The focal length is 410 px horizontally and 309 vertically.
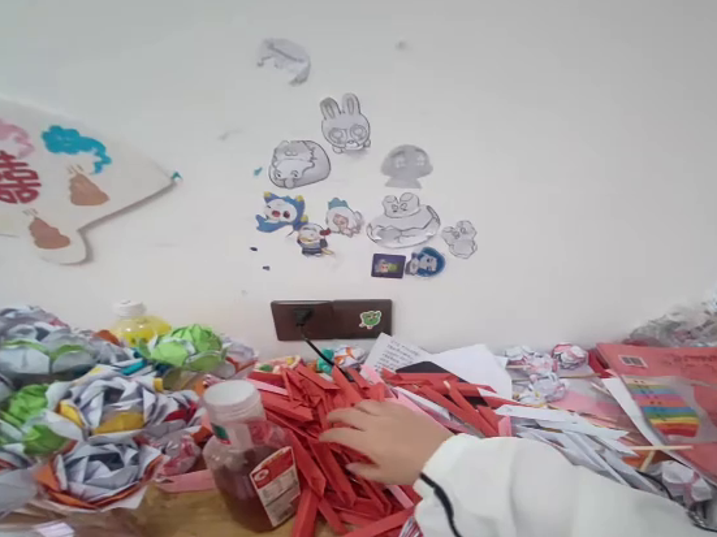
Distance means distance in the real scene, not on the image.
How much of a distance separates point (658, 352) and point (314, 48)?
0.673 metres

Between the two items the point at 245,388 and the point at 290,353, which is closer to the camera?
the point at 245,388

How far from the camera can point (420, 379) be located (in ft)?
1.681

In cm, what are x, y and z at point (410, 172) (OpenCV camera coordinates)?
(6.5, -14.6, 52.5)

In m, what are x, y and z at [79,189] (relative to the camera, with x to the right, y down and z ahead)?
(-0.306, -0.108, 0.544)

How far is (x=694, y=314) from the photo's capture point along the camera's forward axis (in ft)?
1.906

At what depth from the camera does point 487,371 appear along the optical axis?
0.536 m

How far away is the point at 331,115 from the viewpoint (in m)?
0.504

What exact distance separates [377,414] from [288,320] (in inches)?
11.09

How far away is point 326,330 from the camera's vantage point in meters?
0.611

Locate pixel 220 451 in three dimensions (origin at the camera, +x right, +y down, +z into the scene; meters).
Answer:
(-0.113, 0.200, 0.327)

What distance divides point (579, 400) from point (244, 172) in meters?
0.576

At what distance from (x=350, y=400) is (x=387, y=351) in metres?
0.142

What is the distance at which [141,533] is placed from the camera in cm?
36.3

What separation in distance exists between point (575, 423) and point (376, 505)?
0.821ft

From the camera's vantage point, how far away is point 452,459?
29.0cm

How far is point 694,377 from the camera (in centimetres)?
50.7

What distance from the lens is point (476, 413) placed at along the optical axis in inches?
17.03

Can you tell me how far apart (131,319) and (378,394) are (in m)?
0.321
